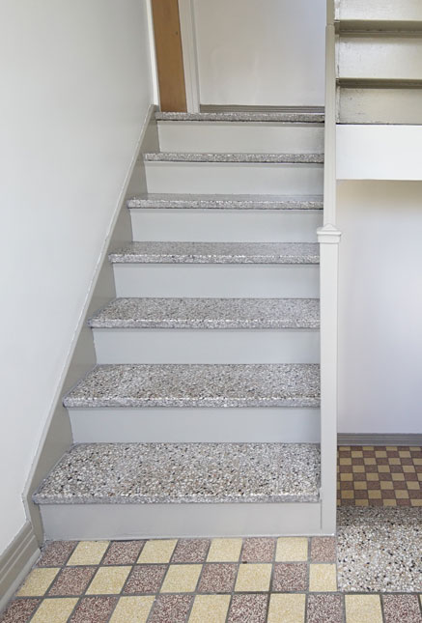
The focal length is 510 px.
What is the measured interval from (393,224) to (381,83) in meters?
1.56

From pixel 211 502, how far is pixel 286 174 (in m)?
1.79

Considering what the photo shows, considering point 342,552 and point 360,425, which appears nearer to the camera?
point 342,552

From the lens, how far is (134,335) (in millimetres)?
2070

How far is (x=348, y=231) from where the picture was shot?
12.3ft

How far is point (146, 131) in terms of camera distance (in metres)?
2.85

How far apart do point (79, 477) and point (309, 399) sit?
81cm

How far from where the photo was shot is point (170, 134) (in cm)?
300

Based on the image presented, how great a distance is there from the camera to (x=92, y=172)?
85.0 inches

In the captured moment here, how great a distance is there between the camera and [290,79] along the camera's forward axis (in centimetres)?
391

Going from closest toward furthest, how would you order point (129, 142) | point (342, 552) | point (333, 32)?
point (342, 552), point (333, 32), point (129, 142)

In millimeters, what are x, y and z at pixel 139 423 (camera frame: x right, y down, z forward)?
(-259, 406, 1841)

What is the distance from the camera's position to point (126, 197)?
8.25ft

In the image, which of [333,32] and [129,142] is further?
[129,142]

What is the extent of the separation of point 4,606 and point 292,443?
1.01 meters

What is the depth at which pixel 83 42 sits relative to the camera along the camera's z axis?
2068mm

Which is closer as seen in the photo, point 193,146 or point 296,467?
point 296,467

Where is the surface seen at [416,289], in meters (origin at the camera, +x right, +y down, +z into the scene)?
(1.53, -0.17, 3.79)

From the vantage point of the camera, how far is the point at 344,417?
4.09 metres

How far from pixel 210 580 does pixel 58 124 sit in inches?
62.6

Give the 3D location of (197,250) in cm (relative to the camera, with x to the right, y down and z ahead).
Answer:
(-6, -28, 234)

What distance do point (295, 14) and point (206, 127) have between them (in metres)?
1.58

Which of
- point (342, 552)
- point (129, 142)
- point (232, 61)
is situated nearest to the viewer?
point (342, 552)
